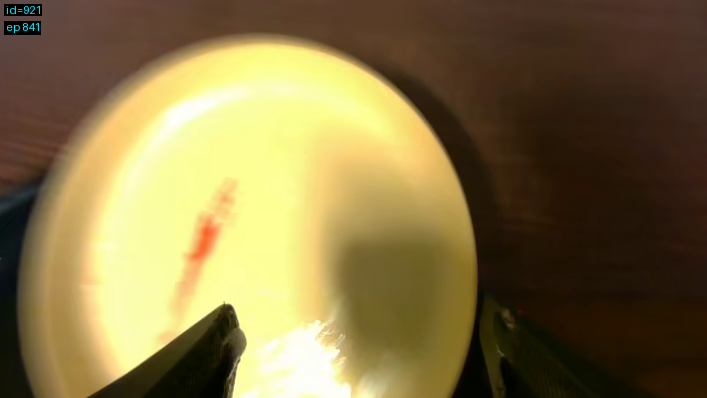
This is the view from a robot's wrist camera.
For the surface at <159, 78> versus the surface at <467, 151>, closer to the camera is the surface at <159, 78>.
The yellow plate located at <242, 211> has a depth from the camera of 15.7 cm.
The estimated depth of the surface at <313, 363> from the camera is 14.1 cm.
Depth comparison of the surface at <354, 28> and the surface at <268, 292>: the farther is the surface at <354, 28>.
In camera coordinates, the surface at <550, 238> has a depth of 16.4 cm.
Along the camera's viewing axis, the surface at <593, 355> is 14.7 cm out.
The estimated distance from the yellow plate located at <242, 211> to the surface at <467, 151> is 11.2 cm.
